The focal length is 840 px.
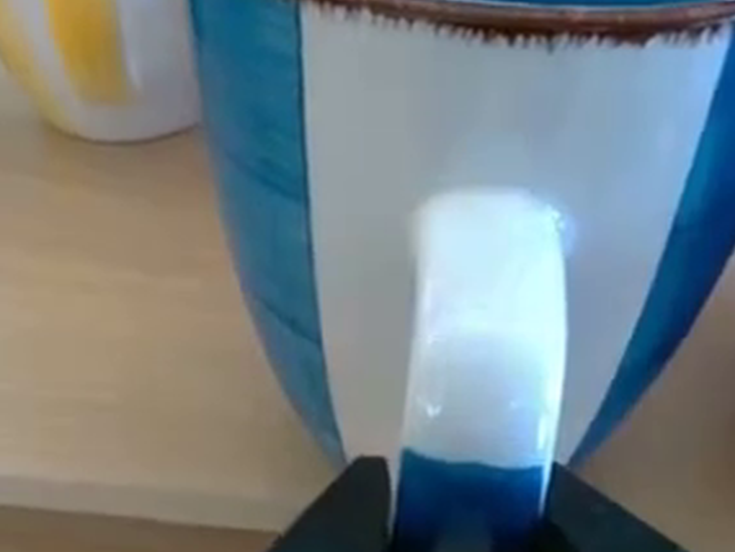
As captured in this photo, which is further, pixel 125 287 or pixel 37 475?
pixel 125 287

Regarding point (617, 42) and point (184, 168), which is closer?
point (617, 42)

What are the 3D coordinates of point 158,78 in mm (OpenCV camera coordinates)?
(-56, -52, 230)

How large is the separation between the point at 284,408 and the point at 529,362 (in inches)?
4.18

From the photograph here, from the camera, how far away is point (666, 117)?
0.091 meters

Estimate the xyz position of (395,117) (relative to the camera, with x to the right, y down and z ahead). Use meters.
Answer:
(0.003, -0.017, 0.091)

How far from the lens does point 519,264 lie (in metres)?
0.089

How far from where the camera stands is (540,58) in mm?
85

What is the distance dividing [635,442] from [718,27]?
110mm

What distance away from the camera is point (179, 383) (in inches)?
7.34

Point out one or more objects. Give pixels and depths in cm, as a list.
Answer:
- blue mug (506,153): 9.2 cm

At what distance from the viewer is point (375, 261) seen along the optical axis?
104 millimetres

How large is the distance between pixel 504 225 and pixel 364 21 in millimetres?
26

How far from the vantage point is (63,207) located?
9.01 inches

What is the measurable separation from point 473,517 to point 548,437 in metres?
0.011

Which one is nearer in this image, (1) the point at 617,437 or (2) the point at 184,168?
(1) the point at 617,437

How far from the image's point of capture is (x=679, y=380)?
0.189 m

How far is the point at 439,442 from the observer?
0.085 meters
